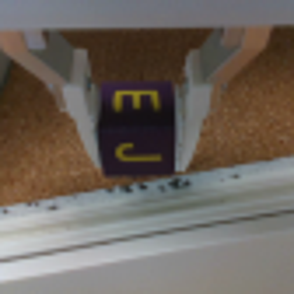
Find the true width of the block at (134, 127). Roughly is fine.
3 cm
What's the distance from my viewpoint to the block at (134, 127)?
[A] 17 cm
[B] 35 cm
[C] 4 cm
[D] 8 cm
[A]
